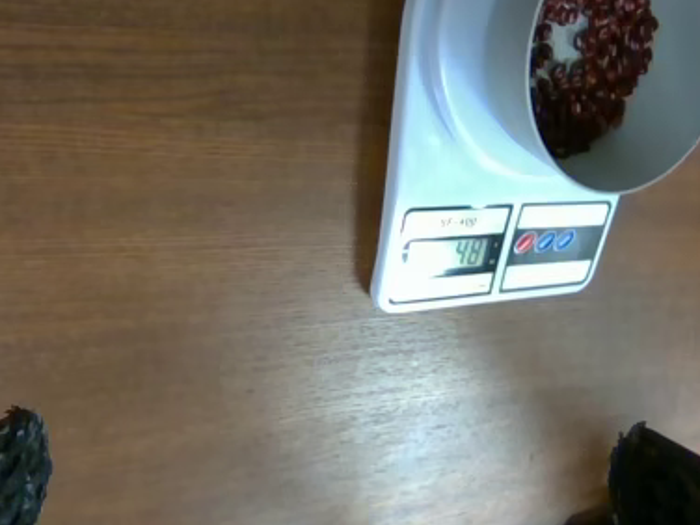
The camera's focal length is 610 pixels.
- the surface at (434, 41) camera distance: 10 inches
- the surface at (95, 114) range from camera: 10 inches
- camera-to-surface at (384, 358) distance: 14 inches
